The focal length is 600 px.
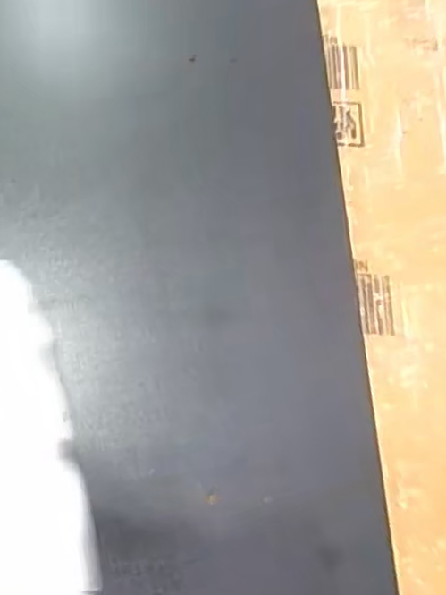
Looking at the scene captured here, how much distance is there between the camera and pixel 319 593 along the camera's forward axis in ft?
1.20

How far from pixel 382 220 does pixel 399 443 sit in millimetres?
151

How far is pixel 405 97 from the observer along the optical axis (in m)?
0.47

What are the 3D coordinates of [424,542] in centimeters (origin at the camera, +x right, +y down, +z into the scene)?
(11.8, 14.4, 40.2)

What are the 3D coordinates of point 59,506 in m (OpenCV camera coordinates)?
(-0.094, 0.117, 0.345)

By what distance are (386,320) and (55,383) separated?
22.7 centimetres

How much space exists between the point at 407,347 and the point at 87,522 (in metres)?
0.23

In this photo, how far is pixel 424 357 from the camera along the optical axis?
42.8cm

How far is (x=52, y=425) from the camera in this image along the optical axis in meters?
0.35

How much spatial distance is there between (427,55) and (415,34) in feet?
0.07

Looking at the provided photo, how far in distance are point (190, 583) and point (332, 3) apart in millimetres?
432

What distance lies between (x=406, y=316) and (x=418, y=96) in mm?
172

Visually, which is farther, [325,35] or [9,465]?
[325,35]

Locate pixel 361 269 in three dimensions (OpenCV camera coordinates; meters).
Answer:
(0.095, -0.022, 0.438)

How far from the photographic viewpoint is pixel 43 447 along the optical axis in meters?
0.34

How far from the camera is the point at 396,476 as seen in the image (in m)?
0.41

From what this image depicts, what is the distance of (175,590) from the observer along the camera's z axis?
0.36 metres

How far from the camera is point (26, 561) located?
0.33 m

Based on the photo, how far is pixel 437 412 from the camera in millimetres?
418
